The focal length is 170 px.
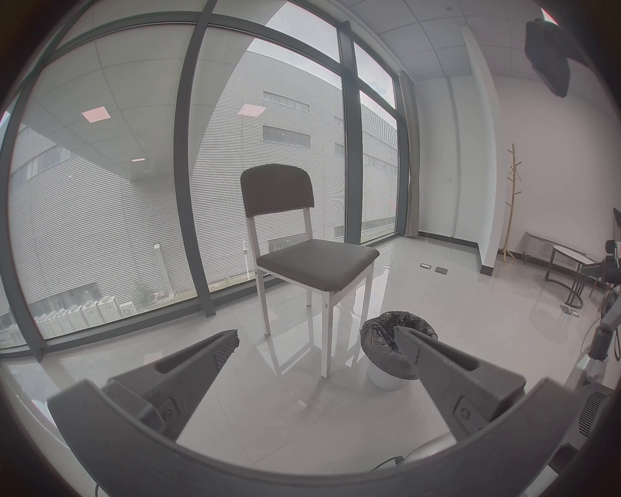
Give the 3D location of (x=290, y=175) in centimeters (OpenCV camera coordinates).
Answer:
(-8.7, -32.8, 71.0)

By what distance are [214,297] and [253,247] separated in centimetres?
60.1

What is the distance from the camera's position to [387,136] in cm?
205.2

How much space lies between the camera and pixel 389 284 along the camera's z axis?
123.3 cm

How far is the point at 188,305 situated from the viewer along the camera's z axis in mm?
866

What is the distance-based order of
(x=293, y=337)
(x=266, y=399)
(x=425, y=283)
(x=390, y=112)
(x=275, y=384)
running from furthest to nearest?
(x=390, y=112)
(x=425, y=283)
(x=293, y=337)
(x=275, y=384)
(x=266, y=399)

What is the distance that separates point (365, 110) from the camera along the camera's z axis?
1.622 m

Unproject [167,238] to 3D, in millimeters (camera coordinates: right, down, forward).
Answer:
(-820, -63, 783)

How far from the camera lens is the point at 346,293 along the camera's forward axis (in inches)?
20.52

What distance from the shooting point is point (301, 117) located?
1.171m

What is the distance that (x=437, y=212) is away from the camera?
240.2cm

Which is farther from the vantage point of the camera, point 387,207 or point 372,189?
point 387,207

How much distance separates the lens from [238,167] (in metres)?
0.977

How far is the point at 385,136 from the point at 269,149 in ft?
6.248

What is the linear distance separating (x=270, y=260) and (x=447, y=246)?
8.944 feet

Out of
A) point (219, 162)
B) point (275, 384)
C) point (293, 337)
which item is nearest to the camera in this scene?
point (275, 384)

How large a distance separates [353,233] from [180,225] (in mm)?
1519

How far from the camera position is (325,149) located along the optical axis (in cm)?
141.5

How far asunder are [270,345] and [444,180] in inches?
127.70

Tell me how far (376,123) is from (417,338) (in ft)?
8.533

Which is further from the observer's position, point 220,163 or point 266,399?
point 220,163

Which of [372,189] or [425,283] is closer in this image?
[425,283]

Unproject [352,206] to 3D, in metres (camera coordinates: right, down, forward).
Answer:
(0.439, -0.441, 1.674)
